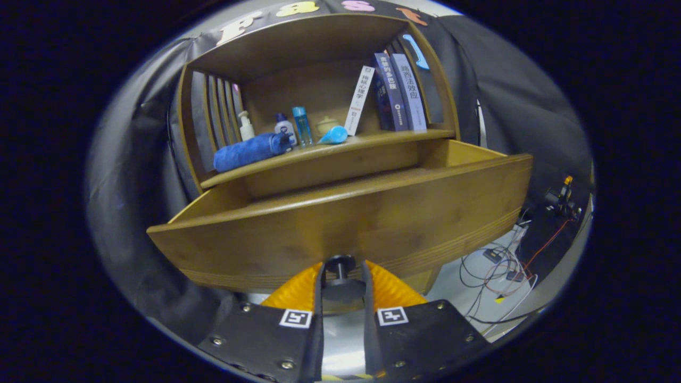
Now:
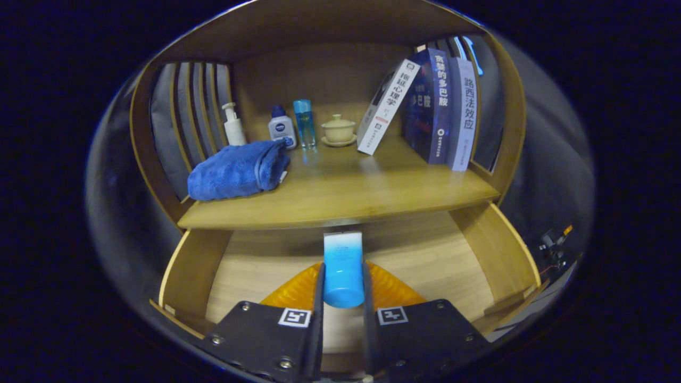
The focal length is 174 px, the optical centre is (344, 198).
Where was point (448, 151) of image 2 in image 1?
[408, 119]
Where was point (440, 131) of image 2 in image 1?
[397, 105]
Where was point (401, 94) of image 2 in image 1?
[365, 90]
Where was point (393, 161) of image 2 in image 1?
[370, 134]
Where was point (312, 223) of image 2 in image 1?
[309, 155]
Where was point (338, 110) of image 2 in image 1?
[328, 114]
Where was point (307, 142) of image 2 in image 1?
[306, 140]
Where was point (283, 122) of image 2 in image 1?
[286, 125]
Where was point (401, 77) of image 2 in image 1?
[363, 78]
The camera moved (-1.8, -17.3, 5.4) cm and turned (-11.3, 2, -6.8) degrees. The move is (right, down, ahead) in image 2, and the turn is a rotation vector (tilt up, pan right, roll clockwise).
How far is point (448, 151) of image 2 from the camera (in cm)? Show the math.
Same point in image 1: (408, 119)
Lens distortion: too large to triangulate
Estimated depth ≈ 26.9 cm
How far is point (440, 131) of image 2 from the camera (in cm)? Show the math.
Same point in image 1: (397, 105)
Lens distortion: too large to triangulate
Estimated depth ≈ 25.0 cm
